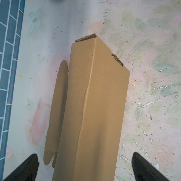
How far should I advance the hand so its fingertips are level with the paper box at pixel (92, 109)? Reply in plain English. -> Counting only the direction the gripper points, the paper box at pixel (92, 109) is ahead of the jaw tips by 74 mm.
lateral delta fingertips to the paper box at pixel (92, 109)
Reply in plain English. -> Seen from the wrist camera, the paper box at pixel (92, 109) is offset from the fingertips by 14 mm to the right.
